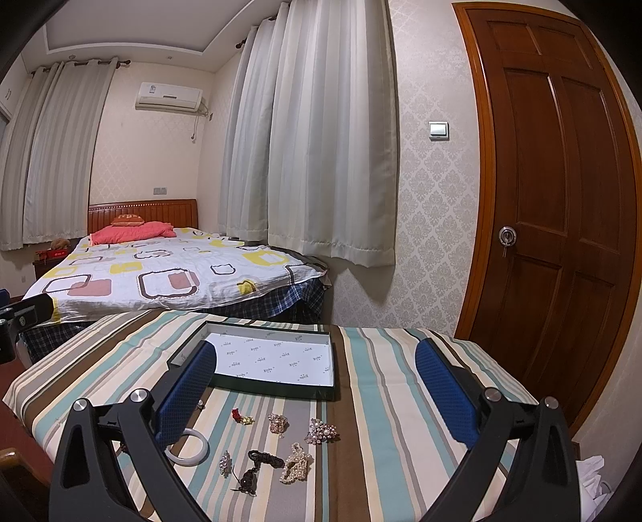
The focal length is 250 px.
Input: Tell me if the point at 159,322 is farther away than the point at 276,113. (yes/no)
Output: No.
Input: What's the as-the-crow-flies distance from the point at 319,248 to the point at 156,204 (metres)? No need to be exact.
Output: 2.2 m.
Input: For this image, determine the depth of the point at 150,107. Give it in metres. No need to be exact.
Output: 1.9 m.
